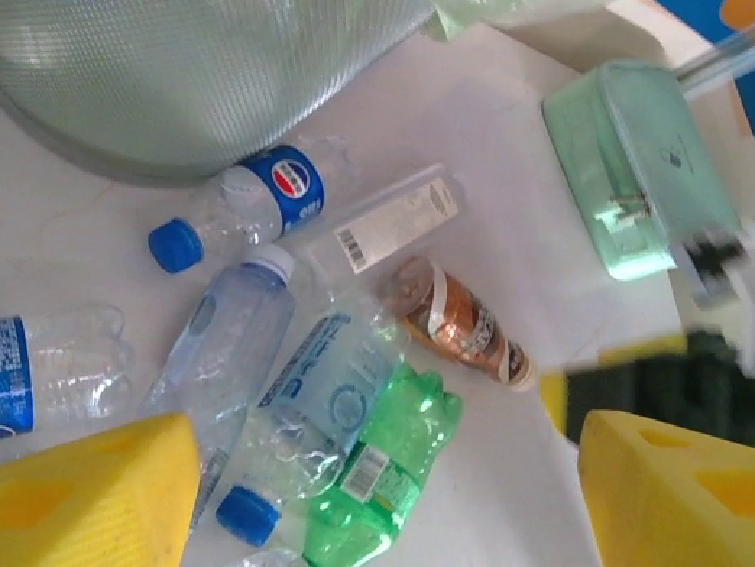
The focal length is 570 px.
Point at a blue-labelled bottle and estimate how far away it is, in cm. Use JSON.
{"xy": [2, 384], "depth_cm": 24.3}
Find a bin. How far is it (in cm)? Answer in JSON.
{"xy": [175, 29], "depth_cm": 22.9}
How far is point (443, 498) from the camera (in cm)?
43.2
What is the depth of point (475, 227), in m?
0.557
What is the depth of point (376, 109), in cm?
52.9
